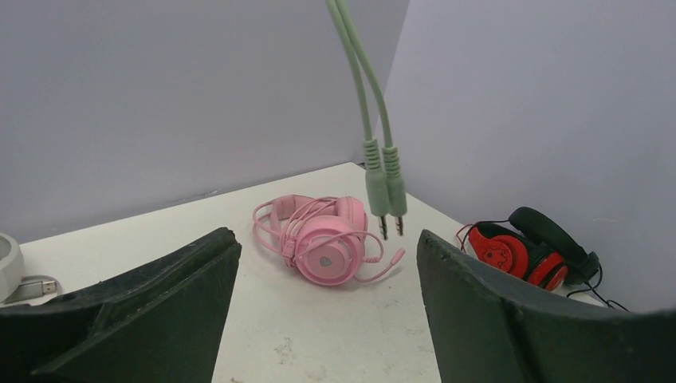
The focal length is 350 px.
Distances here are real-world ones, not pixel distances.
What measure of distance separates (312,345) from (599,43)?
0.690 meters

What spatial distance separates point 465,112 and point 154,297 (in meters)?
0.806

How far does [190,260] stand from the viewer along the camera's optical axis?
4.07 inches

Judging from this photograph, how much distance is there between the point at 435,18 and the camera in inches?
30.84

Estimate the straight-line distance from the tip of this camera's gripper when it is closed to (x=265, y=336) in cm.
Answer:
33.0

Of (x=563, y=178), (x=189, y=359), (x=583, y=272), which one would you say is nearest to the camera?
(x=189, y=359)

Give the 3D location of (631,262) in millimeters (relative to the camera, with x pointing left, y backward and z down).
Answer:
(-547, -630, 123)

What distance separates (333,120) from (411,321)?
505mm

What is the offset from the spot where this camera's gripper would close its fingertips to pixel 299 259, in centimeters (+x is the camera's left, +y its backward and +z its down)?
(4.8, -35.1, 7.6)

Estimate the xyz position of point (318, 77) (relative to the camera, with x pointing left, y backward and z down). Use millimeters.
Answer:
(37, -727, -248)

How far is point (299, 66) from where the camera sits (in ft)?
2.229

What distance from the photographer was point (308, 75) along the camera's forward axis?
27.75 inches

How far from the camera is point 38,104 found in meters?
0.425

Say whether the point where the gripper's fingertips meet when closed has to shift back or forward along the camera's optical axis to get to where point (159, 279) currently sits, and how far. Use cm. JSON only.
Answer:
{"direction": "back", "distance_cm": 6.1}

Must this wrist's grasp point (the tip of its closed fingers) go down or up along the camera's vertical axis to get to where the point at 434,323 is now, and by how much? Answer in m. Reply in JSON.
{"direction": "down", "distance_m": 0.028}

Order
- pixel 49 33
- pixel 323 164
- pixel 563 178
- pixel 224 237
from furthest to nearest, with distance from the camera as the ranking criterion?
pixel 323 164 > pixel 563 178 > pixel 49 33 > pixel 224 237

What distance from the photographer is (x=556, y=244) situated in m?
0.573

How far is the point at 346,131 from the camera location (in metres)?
0.882

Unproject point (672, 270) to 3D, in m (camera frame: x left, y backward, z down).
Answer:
(-0.586, -0.594, 0.131)

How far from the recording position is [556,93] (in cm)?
65.6

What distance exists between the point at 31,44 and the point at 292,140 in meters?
0.453

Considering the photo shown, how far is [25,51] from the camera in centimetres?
39.3

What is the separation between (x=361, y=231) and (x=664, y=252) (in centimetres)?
55.2

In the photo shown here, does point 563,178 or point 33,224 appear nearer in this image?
point 33,224

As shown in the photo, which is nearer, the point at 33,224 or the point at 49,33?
the point at 49,33

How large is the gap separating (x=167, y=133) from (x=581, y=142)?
743 millimetres

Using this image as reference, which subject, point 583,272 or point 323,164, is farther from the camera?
point 323,164
